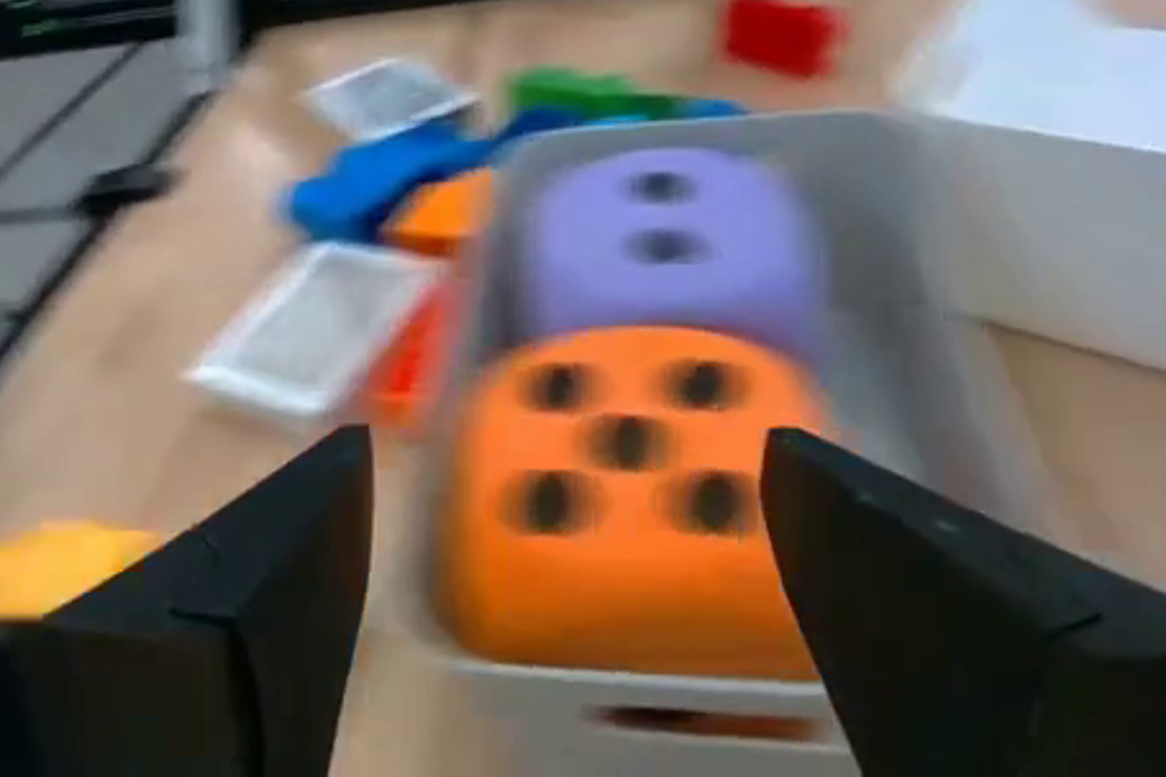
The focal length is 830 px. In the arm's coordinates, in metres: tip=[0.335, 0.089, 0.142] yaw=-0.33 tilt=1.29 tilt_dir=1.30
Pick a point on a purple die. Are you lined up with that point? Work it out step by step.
Purple die: pixel (677, 237)
Going straight down, the gripper lands at: (618, 676)
Offset right in the picture ≈ 0.030 m
Offset up in the picture ≈ 0.118 m
Picture right, in the arm's axes = (cos(yaw), sin(yaw)) = (cos(-0.33), sin(-0.33)) = (0.946, -0.324)
Picture up, in the arm's axes = (-sin(yaw), cos(yaw)) = (0.324, 0.946)
Move = offset right · picture right + offset up · picture up = 0.030 · (0.946, -0.324) + 0.118 · (0.324, 0.946) = (0.067, 0.102) m
New position = tip + move = (0.335, 0.089) + (0.067, 0.102) = (0.402, 0.191) m
Distance to move = √(0.067² + 0.102²) = 0.122 m
Lined up (within 0.02 m)? 0.122 ≥ 0.02, so no
